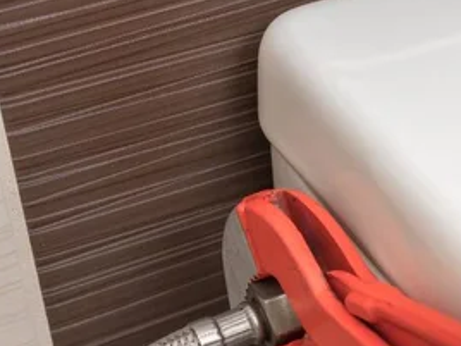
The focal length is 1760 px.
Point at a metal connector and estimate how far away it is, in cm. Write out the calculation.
Position in the image: (227, 333)
Edges: (200, 343), (260, 319)
Span in the image = sqrt((260 - 200)^2 + (343 - 319)^2) = 65 px
Actual span: about 2.1 cm
Distance = focal length * actual span / span in the image = 1760 * 2.1 / 65 = 56.9 cm
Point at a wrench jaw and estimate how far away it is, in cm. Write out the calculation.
Position in the image: (236, 260)
Edges: (234, 210), (239, 302)
Span in the image = sqrt((239 - 234)^2 + (302 - 210)^2) = 92 px
Actual span: about 3.0 cm
Distance = focal length * actual span / span in the image = 1760 * 3.0 / 92 = 57.4 cm
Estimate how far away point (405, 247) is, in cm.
52.1
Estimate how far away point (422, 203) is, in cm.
50.9
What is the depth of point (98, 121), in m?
0.60
